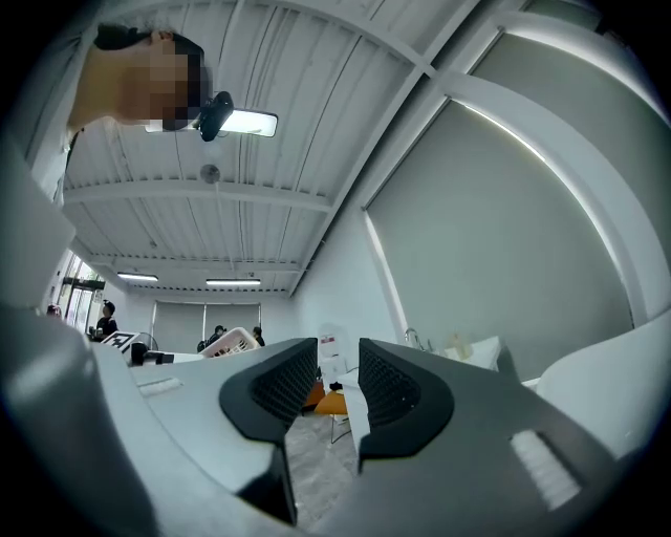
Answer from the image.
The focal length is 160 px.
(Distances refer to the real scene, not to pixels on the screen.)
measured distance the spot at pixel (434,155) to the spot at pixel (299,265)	10.8 feet
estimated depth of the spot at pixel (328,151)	5.3 feet
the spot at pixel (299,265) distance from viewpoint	12.2 feet
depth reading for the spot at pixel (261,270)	10.8 feet
